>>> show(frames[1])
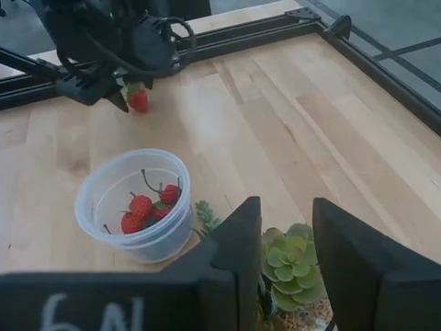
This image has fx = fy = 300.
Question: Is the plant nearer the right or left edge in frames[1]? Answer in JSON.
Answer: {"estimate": "right"}

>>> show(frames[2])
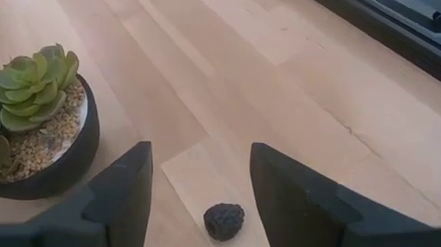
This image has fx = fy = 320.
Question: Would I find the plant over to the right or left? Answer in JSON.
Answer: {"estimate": "left"}

